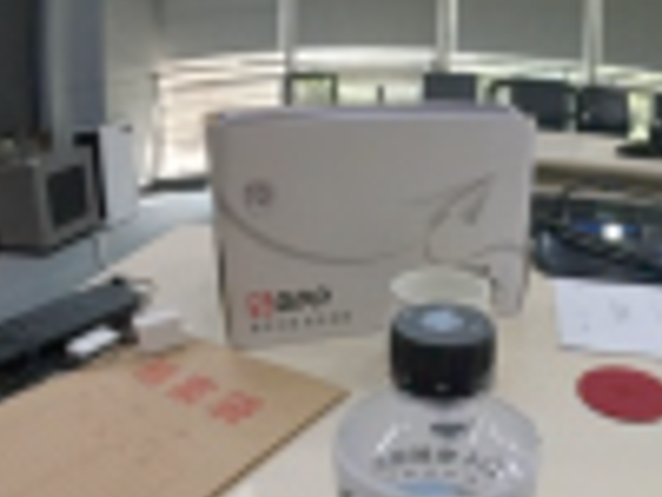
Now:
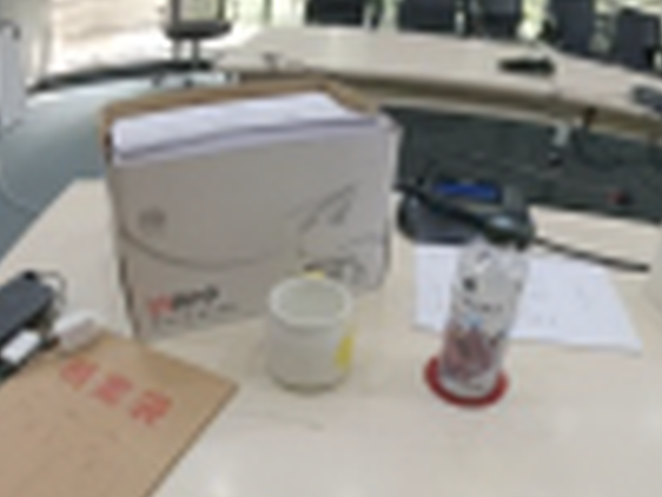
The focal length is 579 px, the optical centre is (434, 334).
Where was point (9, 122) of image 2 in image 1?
[121, 217]
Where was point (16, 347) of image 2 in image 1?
[88, 341]
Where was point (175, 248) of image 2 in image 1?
[282, 234]
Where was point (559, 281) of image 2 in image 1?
out of view
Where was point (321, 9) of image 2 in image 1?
hidden
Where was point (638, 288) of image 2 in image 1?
out of view
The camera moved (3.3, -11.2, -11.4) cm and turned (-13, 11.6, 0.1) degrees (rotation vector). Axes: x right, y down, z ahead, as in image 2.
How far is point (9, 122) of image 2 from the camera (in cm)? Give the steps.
In image 1: (121, 217)
Lens distortion: too large to triangulate
Depth: about 307.9 cm
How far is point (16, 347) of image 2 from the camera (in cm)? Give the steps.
In image 1: (88, 341)
Lens distortion: too large to triangulate
Depth: about 52.5 cm
